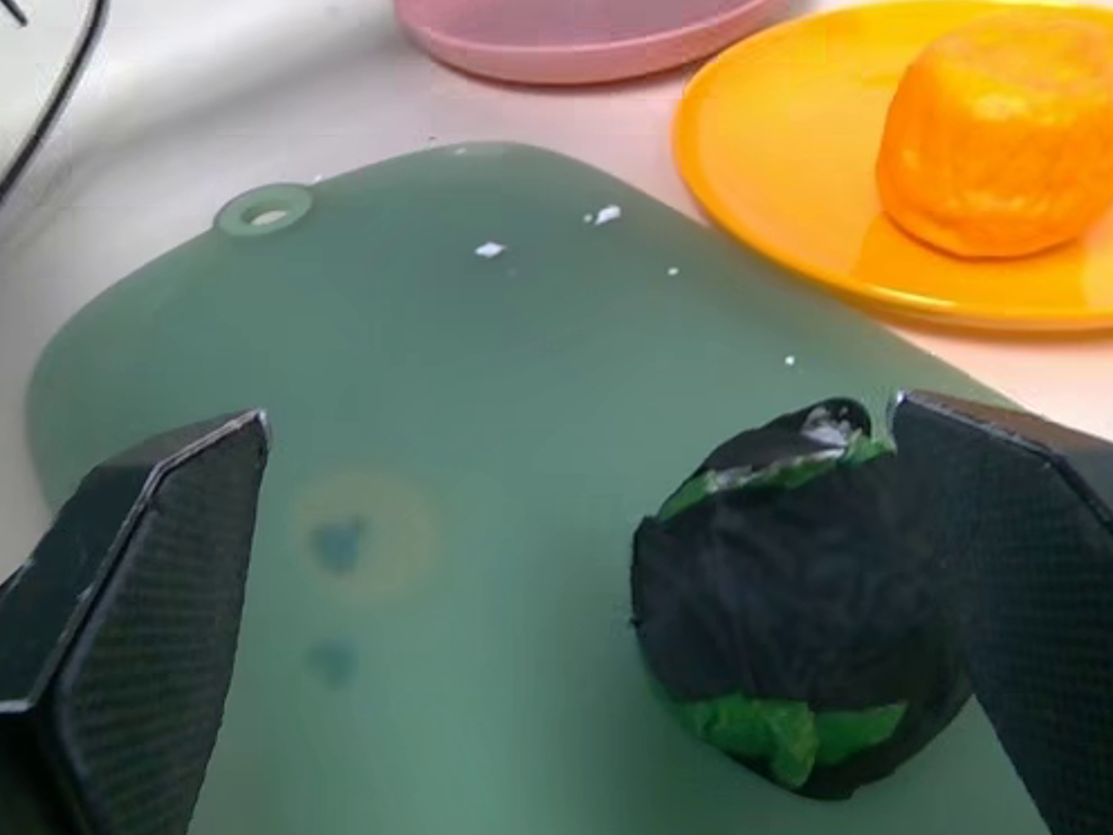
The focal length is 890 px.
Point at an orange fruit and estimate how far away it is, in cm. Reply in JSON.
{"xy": [1013, 117], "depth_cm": 23.2}
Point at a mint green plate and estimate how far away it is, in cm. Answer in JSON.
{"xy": [449, 750], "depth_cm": 17.4}
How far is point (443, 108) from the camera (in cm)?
38.1
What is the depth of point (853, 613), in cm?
13.3
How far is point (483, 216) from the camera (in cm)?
31.0
